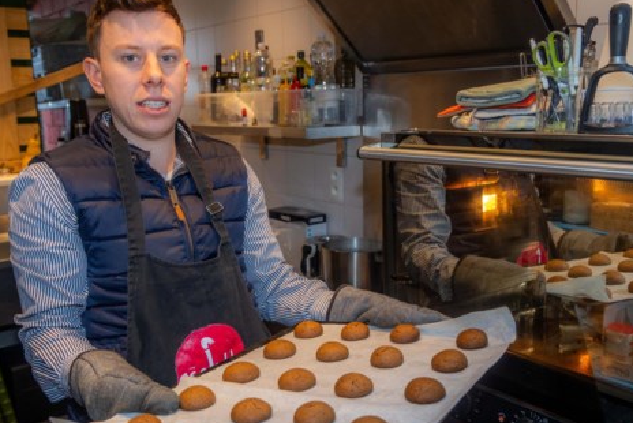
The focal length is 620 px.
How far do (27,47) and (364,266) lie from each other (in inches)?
96.6

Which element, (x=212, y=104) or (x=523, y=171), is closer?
(x=523, y=171)

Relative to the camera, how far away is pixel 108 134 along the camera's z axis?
47.2 inches

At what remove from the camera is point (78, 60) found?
143 inches

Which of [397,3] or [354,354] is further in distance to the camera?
[397,3]

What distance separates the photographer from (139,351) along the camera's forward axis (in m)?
1.12

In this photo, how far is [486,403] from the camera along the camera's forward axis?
988 mm

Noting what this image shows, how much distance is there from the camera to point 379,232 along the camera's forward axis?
2267 millimetres

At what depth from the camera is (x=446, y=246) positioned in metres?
1.10

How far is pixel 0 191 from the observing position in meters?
3.16

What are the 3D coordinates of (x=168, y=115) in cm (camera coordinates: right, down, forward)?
(-28, -18, 119)

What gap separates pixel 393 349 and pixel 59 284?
23.9 inches

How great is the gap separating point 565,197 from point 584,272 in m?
0.11

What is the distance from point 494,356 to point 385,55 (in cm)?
127

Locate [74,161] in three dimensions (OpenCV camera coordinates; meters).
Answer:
(-0.45, -0.09, 1.15)

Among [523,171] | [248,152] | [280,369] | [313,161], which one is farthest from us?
[248,152]

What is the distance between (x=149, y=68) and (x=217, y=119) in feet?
5.15

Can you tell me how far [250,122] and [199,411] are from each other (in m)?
1.67

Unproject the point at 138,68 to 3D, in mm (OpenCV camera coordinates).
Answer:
(-334, -267, 1163)

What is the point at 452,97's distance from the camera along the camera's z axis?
1.85 meters

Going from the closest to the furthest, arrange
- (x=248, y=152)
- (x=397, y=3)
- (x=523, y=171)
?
(x=523, y=171)
(x=397, y=3)
(x=248, y=152)

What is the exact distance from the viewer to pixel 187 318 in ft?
3.86

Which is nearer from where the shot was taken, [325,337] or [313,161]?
[325,337]
